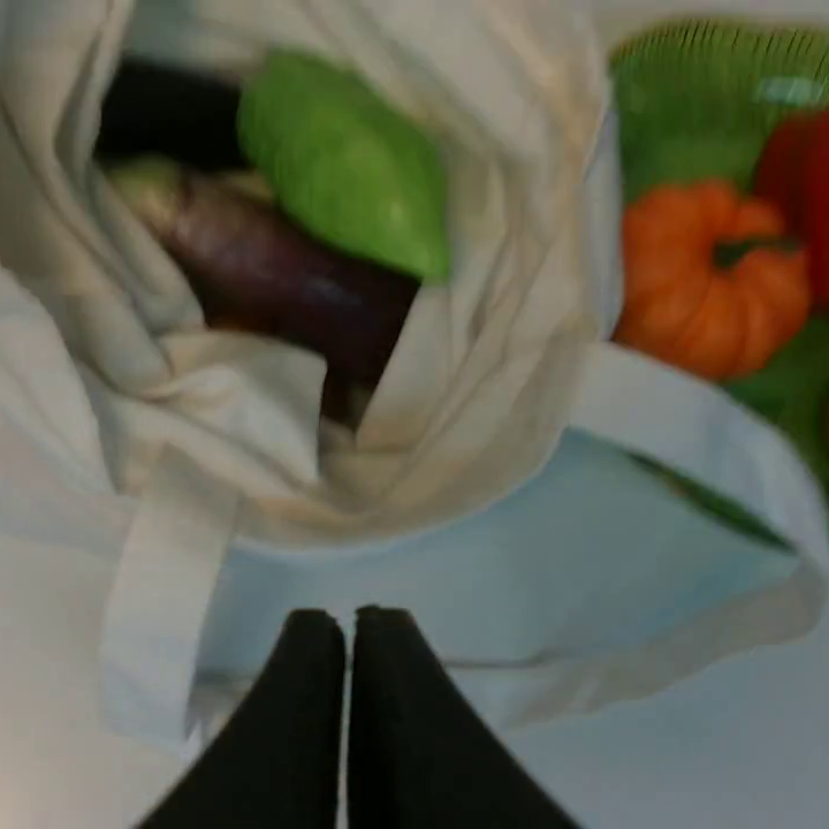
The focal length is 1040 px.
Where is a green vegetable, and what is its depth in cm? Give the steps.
Location: (348, 159)
Edge pixels: (305, 228), (401, 115)
Size in the image = √((401 - 305)² + (228 - 115)²) = 148 px
Actual size ≈ 4.4 cm
Distance from the camera = focal length × actual size / size in the image = 1040 × 4.4 / 148 = 30.9 cm
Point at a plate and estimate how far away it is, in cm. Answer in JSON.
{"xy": [716, 76], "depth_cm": 46.2}
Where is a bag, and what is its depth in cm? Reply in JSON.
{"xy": [51, 416], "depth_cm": 25.4}
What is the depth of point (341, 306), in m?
0.32
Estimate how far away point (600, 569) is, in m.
0.40
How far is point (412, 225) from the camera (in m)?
0.30
